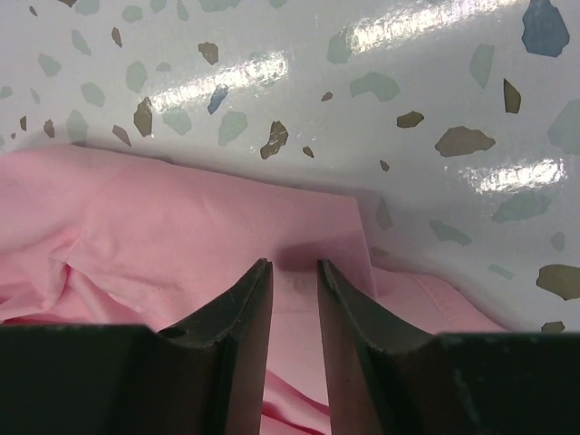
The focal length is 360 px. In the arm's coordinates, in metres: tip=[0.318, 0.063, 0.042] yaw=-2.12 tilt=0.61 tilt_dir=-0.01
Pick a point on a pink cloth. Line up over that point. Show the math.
Pink cloth: pixel (113, 237)
Where the gripper would land: (300, 257)
Error right in the picture ≈ -0.098 m
Error up in the picture ≈ -0.001 m
Picture right, in the arm's axes = (cos(yaw), sin(yaw)) = (cos(-2.12), sin(-2.12)) = (-0.522, -0.853)
Picture up, in the arm's axes = (-sin(yaw), cos(yaw)) = (0.853, -0.522)
Move = error right × picture right + error up × picture up = -0.098 × (-0.522, -0.853) + (-0.001) × (0.853, -0.522) = (0.050, 0.084) m
Target = tip + move = (0.318, 0.063) + (0.050, 0.084) = (0.368, 0.147) m
Length of the move = √(0.050² + 0.084²) = 0.098 m
Lined up before the move (within 0.02 m)? 0.098 ≥ 0.02, so no
